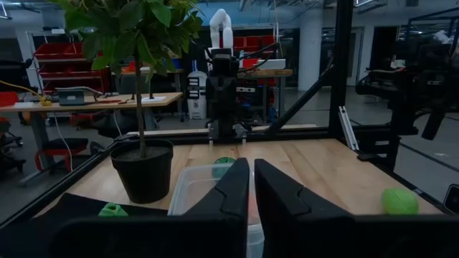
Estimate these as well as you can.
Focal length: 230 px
How far away from the fingertips is the tupperware near <197, 190>?
A) 21.4in
B) 7.6in
C) 12.7in
Answer: C
